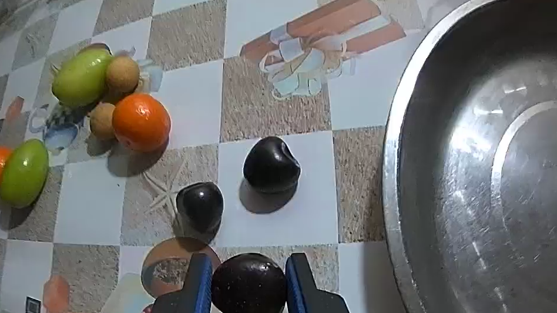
width of one of the loose oranges in scene ... 3.7 centimeters
deeper object, the checked tablecloth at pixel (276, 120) vs the dark plum ... The checked tablecloth
distance camera to the loose oranges ... 20.6 centimeters
